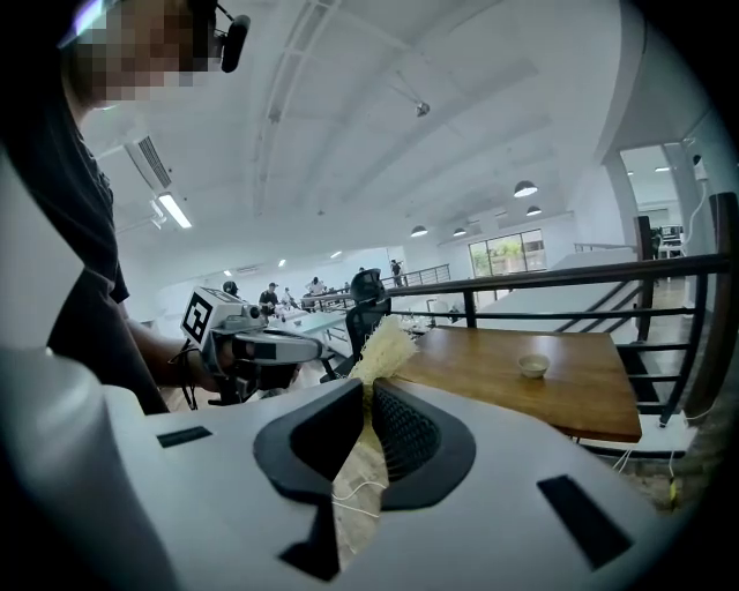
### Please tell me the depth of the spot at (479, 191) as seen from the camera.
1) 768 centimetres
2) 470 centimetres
2

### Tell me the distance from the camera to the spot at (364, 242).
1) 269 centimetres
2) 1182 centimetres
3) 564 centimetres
3

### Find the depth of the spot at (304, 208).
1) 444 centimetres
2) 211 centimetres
1

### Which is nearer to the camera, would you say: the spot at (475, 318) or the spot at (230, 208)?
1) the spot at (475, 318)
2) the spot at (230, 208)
1

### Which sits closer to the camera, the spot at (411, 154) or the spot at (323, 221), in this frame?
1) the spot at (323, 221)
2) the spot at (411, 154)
2

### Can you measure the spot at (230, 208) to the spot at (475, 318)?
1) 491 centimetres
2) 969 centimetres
1

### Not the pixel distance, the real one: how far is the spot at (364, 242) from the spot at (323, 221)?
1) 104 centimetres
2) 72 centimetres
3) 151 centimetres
3

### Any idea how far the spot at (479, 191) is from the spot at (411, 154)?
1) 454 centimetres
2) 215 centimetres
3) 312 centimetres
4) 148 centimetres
3

